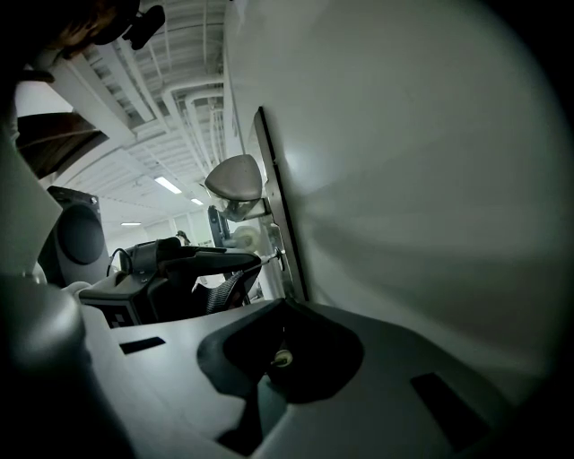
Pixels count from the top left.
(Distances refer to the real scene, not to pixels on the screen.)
line length the spot at column 174, row 277 to the spot at column 342, row 287 - 6.4 inches
viewer distance to the spot at column 195, row 169 - 96.9 inches
camera depth of the spot at column 216, row 224 - 18.4 inches
3D distance between the spot at column 345, row 167 and the spot at column 195, row 169 - 133.2 inches
spatial distance the spot at column 331, row 126 to the spot at column 216, row 224 - 19.4 inches
deeper of the spot at column 342, row 287 and the spot at column 331, row 126 - the spot at column 342, row 287
nearer the camera, the spot at column 174, row 277 or the spot at column 345, row 167 - the spot at column 345, row 167
the spot at column 304, row 121 camera range - 3.2 inches
